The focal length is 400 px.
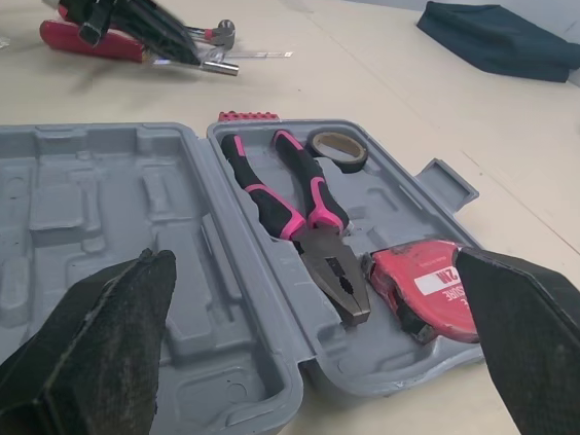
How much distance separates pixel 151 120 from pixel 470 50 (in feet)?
1.774

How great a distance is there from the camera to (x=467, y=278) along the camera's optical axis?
9.7 centimetres

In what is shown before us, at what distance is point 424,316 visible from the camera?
0.590ft

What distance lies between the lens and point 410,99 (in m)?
0.453

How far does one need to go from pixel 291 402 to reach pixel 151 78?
1.050 feet

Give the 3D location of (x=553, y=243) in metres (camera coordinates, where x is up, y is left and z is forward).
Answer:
(-0.018, -0.189, 0.285)

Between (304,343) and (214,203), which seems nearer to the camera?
(304,343)

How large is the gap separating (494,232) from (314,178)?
0.137 m

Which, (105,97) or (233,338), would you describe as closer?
(233,338)

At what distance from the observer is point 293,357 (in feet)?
0.500

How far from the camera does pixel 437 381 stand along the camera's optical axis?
7.09 inches

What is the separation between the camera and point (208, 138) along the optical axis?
26.4 cm

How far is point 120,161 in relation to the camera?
245 mm

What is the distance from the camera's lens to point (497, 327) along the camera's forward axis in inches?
3.22

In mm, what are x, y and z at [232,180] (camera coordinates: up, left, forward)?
(21, 32, 231)

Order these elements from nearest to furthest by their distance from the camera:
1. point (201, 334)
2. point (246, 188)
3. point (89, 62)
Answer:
point (201, 334)
point (246, 188)
point (89, 62)

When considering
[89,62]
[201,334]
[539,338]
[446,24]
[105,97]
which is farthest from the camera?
[446,24]

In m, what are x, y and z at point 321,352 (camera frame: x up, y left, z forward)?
(-0.052, -0.012, 0.156)

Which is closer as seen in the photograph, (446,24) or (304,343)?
(304,343)

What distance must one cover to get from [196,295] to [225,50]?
362 millimetres

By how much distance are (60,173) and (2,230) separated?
0.048 m

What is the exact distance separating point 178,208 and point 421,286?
0.428ft

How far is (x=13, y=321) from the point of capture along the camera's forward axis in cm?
15.0
